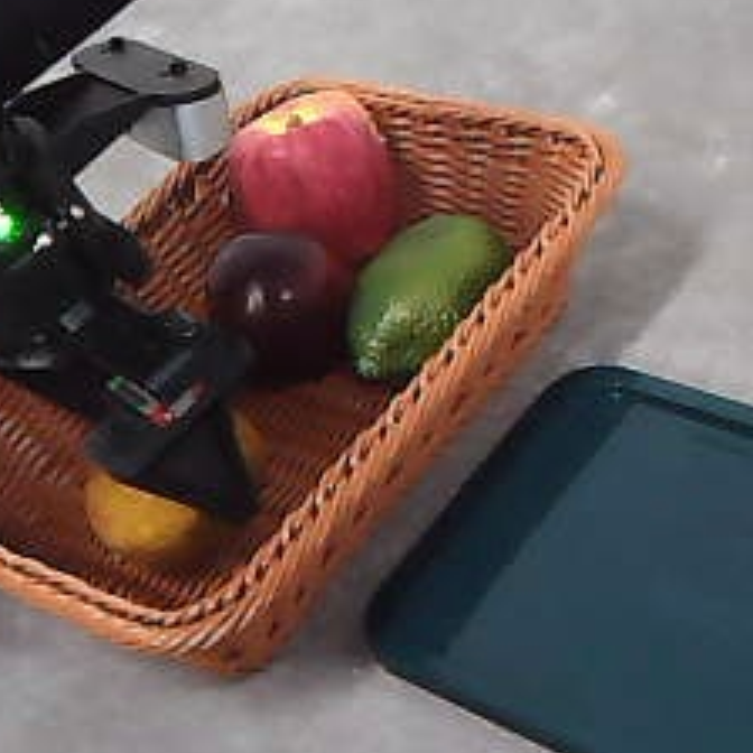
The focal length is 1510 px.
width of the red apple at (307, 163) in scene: 6.9 centimeters.
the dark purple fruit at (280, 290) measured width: 5.4 centimeters.
